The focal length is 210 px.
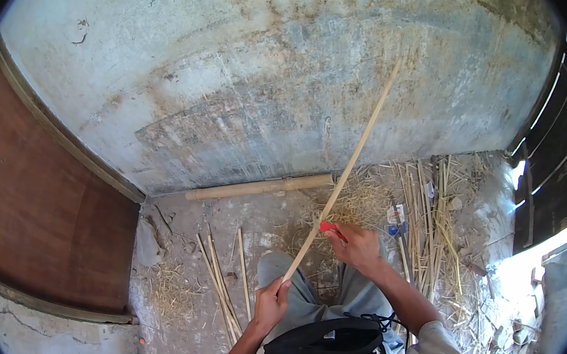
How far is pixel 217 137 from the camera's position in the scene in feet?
2.815

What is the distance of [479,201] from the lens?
811 millimetres

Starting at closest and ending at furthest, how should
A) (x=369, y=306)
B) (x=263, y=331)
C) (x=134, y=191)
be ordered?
(x=263, y=331) → (x=369, y=306) → (x=134, y=191)

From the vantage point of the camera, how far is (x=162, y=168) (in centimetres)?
100.4

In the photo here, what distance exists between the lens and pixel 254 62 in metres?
0.588

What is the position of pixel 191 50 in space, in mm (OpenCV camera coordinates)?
(-281, -393, 519)

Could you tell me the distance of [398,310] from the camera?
33.9 centimetres

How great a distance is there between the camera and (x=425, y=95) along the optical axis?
0.671m

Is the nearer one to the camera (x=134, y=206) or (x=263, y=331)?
(x=263, y=331)

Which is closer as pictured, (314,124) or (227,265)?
(314,124)

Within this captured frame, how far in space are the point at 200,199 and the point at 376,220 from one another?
3.140 feet

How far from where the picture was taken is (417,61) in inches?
21.83

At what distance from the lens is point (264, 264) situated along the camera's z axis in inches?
22.49

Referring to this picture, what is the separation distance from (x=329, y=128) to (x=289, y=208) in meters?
0.443

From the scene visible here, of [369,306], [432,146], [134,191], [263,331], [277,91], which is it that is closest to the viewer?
[263,331]

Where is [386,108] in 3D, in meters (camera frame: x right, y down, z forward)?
(0.414, -0.280, 0.747)

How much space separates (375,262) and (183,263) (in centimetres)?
99.7

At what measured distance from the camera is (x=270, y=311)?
0.374 metres

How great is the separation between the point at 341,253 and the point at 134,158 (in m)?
1.066

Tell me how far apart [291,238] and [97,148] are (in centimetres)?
114.2

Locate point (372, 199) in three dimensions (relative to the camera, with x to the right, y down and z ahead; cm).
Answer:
(43.9, 11.0, 96.9)

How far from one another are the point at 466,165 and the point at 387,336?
1108 mm

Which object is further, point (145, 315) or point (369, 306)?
point (145, 315)
